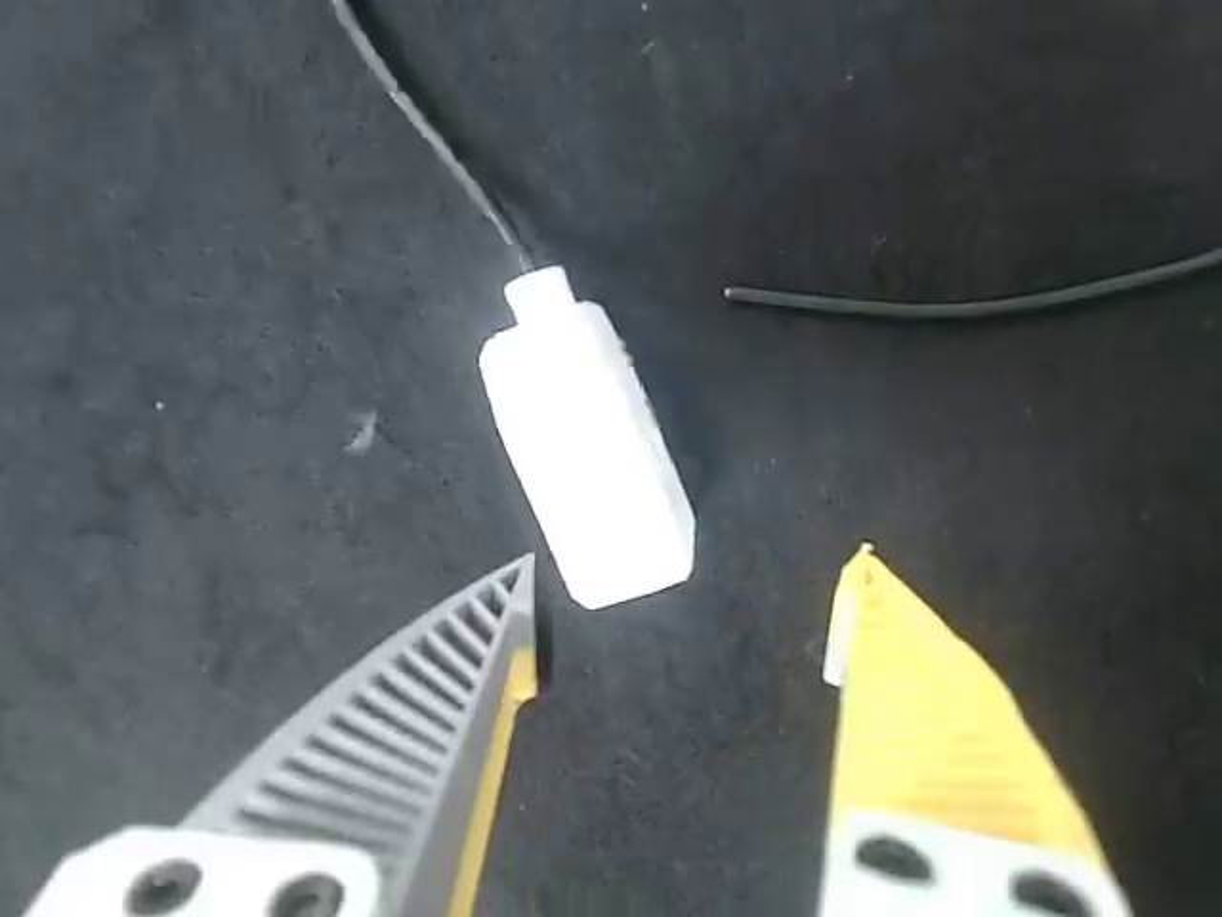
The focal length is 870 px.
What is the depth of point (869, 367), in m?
0.16
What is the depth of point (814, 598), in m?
0.17
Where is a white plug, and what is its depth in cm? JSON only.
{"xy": [581, 461], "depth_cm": 13.7}
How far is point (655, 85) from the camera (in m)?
0.15
